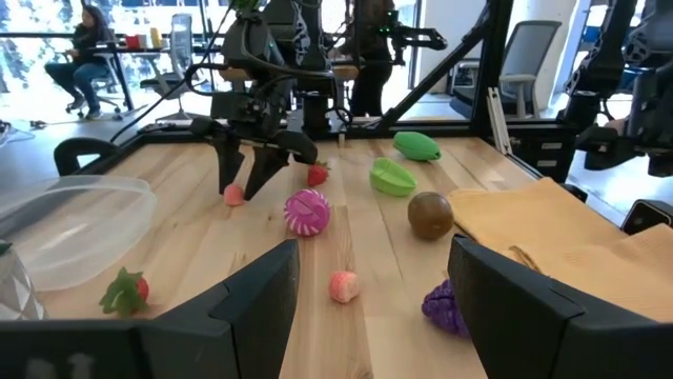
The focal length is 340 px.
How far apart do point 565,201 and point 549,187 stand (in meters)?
0.032

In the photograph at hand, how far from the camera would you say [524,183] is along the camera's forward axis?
1.763 ft

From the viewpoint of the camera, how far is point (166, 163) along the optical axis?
2.034ft

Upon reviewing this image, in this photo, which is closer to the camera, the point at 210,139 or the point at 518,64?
the point at 210,139

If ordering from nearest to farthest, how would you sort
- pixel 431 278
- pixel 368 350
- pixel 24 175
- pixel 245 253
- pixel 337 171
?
pixel 368 350 → pixel 431 278 → pixel 245 253 → pixel 337 171 → pixel 24 175

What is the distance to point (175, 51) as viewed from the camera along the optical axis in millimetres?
3310

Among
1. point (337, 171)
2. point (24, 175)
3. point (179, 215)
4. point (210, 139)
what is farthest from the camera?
point (24, 175)

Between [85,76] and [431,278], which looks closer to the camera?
[431,278]

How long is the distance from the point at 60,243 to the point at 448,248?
438 millimetres

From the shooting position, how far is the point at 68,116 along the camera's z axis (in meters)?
3.960

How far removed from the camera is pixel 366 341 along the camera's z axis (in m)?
0.275

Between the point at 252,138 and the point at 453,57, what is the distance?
479mm

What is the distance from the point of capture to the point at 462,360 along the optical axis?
259mm

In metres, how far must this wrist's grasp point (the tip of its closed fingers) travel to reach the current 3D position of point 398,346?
0.194

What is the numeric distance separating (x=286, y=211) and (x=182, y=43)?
371.3 cm

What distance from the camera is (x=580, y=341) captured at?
0.175ft

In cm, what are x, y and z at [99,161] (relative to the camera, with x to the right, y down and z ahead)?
(-41.6, -5.5, 58.4)

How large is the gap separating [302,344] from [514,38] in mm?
3344

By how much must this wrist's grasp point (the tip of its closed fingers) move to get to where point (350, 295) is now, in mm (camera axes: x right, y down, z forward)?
(0, 73, 198)

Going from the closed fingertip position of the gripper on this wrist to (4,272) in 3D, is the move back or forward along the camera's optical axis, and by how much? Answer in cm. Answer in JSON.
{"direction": "forward", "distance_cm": 6.2}

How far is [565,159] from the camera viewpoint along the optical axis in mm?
799

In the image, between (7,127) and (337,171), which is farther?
(7,127)

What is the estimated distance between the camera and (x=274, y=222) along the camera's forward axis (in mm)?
435

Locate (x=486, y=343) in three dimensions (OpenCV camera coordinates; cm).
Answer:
(3.6, 3.7, 8.2)

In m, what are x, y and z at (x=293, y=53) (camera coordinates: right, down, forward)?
(-0.066, -0.202, 0.490)

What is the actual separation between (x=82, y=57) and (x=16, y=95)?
1.133 meters

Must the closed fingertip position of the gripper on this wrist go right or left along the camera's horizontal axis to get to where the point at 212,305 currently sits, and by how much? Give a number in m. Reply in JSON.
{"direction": "left", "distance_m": 0.034}
